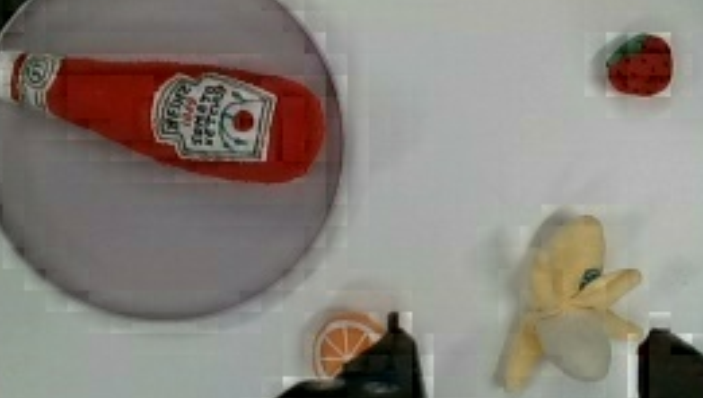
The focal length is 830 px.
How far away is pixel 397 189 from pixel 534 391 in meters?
0.18

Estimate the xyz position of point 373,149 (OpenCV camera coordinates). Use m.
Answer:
(0.016, -0.036, 0.606)

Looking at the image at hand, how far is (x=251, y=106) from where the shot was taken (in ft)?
1.77

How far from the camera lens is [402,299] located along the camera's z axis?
603 mm

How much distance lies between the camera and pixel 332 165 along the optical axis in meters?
0.60

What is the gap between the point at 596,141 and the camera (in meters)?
0.60

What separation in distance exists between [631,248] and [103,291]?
1.253 feet

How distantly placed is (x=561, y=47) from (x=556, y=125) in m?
0.06

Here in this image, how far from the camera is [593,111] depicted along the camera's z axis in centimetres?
60.5

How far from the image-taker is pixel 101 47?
0.60 metres

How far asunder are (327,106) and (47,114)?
0.639ft

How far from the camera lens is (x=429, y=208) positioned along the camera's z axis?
60.4cm

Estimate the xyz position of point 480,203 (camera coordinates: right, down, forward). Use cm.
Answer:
(9.5, 0.3, 60.4)

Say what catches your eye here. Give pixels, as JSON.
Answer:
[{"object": "banana", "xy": [569, 299]}]

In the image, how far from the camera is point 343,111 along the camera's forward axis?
60.3 cm
